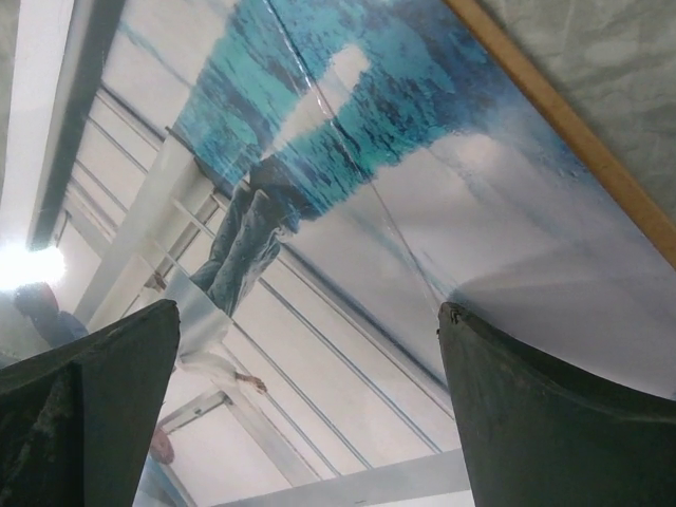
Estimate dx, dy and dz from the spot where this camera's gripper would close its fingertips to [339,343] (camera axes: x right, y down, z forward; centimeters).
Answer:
(1.0, 1.9, 3.8)

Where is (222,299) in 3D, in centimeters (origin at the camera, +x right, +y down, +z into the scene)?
(-5.5, 2.2, 21.5)

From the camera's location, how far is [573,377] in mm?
85

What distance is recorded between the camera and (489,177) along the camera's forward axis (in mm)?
125

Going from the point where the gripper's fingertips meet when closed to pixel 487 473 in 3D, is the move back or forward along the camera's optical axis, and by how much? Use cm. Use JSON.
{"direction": "back", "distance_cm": 4.5}

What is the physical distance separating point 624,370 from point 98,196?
23.4 cm

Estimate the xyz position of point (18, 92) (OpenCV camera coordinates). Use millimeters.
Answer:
(-162, -82, 226)

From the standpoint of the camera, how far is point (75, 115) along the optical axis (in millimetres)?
207

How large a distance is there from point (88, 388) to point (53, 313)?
296 millimetres

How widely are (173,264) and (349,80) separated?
0.445 ft

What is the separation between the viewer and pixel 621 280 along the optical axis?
120 mm

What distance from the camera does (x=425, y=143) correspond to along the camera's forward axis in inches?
5.10

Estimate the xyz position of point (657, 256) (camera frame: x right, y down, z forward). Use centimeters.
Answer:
(7.8, 0.1, 11.3)

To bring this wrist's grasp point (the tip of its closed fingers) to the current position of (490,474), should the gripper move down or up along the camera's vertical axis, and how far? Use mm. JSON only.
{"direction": "down", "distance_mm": 31}

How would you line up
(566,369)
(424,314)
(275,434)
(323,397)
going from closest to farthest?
(566,369), (424,314), (323,397), (275,434)

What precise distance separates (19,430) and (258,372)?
16.2 centimetres

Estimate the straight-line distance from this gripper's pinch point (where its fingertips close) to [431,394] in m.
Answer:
0.062

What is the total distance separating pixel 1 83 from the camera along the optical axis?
235mm

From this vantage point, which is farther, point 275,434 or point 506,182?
point 275,434

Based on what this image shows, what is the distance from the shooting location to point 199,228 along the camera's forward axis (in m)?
0.199

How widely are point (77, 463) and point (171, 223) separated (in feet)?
0.442

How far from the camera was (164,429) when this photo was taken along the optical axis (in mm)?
325

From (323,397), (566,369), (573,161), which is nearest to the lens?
(566,369)

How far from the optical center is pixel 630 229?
4.48 inches

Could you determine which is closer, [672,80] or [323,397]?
[672,80]

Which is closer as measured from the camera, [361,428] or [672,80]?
[672,80]

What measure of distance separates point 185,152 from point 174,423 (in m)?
0.210
